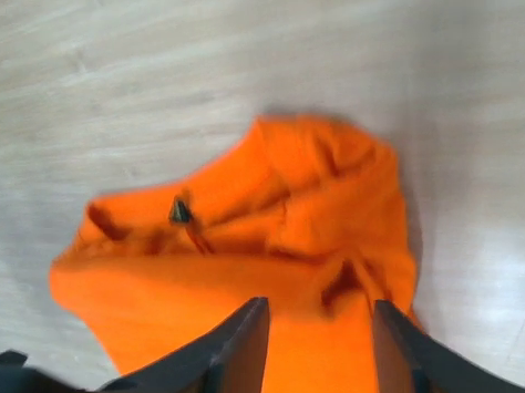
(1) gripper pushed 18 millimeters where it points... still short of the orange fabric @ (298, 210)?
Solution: yes
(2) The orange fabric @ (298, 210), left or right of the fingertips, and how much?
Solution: 8 millimeters to the left
